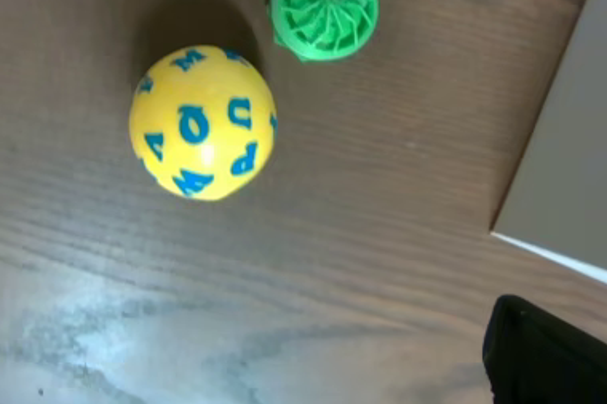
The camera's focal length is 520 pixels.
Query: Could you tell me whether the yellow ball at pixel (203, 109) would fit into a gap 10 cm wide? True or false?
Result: True.
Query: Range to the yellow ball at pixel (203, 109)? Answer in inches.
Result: 7.9 in.
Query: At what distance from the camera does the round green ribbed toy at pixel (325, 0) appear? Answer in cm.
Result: 23.9 cm.
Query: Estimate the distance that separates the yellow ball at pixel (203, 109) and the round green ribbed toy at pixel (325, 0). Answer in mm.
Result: 84 mm.
